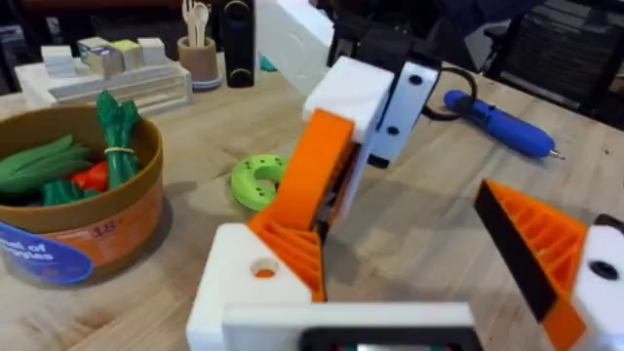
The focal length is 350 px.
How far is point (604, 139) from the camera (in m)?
0.688
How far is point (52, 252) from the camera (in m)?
0.252
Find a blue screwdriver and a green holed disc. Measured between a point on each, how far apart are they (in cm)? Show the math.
Blue screwdriver: at (521, 136), depth: about 57.3 cm
Green holed disc: at (263, 167), depth: about 42.5 cm
Difference across the image: about 40.1 cm
Depth difference = 57.3 - 42.5 = 14.8 cm
Straight-line distance = sqrt(difference across the image^2 + depth difference^2) = sqrt(40.1^2 + 14.8^2) = 42.7 cm
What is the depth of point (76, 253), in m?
0.260
